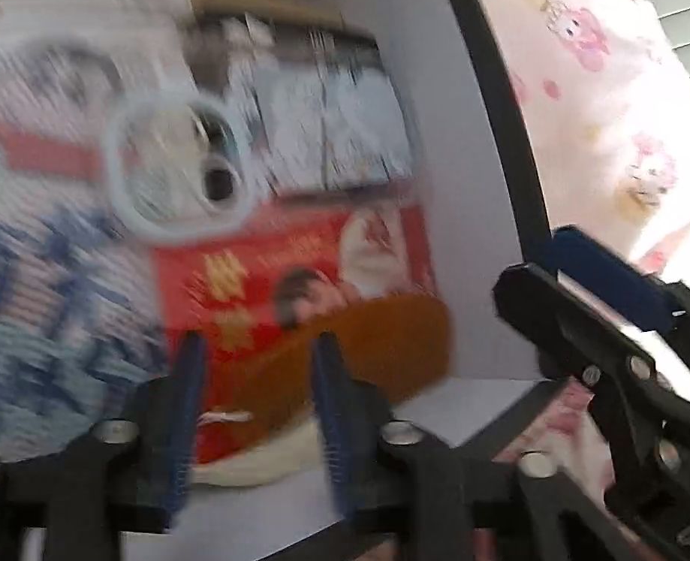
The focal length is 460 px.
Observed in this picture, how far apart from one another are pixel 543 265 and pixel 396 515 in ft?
0.337

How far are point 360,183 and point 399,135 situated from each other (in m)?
0.030

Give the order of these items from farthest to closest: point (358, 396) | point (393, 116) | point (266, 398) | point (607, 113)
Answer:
point (607, 113), point (393, 116), point (266, 398), point (358, 396)

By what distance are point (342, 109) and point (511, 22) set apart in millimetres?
193

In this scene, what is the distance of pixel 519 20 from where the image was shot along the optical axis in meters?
0.269

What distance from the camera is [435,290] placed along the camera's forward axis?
184 millimetres

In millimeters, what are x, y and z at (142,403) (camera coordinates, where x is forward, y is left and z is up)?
(90, 42, -27)

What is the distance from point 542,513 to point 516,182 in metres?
0.111

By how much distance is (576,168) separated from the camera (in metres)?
0.273

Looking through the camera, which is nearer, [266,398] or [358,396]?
[358,396]

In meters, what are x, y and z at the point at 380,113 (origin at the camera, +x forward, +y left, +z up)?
(0.168, -0.015, 0.063)

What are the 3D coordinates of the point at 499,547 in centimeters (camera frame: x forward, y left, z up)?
(7.4, -3.2, -5.0)

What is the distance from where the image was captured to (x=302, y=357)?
143 millimetres

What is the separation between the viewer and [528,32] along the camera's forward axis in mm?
271

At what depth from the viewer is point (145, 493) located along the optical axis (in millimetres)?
68

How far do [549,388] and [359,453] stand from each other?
0.370ft

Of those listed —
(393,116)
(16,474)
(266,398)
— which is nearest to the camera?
(16,474)

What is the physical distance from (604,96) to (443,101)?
0.221 meters

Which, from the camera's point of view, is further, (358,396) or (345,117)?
(345,117)

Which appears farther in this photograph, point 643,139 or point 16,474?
point 643,139

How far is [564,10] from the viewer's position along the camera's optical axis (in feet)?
0.967

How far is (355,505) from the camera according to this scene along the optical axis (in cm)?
7.4

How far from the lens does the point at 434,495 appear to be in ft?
0.237
